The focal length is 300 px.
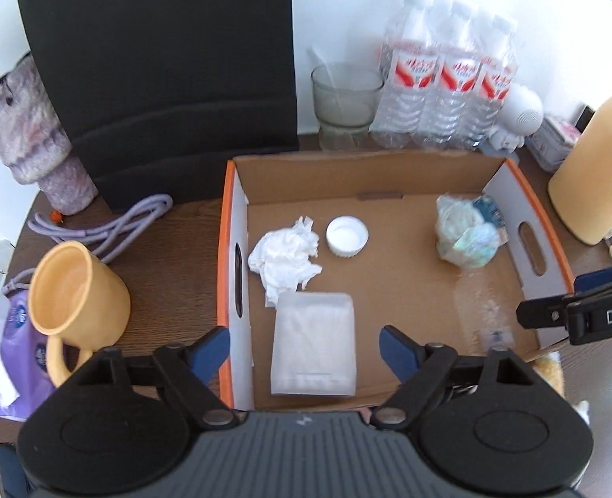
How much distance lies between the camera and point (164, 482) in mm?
35

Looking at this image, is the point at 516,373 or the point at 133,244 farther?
the point at 133,244

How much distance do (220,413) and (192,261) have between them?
0.268 meters

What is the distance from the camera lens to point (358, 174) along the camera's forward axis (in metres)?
0.316

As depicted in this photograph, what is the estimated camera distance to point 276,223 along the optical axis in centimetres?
32.4

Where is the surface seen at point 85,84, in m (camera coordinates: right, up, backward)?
(-0.211, 0.160, -0.191)

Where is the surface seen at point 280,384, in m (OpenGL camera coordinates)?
(-0.019, -0.101, -0.206)

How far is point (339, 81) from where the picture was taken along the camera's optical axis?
327 millimetres

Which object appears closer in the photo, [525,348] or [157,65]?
[157,65]

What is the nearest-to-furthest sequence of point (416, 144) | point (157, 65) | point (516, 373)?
point (516, 373)
point (157, 65)
point (416, 144)

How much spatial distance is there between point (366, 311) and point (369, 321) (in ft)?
0.033

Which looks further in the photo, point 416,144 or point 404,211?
point 416,144

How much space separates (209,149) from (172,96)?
2.91 inches

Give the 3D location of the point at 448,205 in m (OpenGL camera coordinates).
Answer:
(0.143, 0.045, -0.272)

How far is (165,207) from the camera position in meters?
0.321

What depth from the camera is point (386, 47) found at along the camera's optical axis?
0.280 metres

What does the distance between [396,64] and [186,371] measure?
349 millimetres

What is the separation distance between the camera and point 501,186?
1.028ft

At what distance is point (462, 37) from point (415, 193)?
0.711 ft

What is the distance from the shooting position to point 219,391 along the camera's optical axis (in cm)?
23.5

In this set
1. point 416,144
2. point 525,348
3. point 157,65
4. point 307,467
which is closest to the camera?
point 307,467

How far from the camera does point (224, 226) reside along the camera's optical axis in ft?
0.777

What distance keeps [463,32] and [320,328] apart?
37.0cm
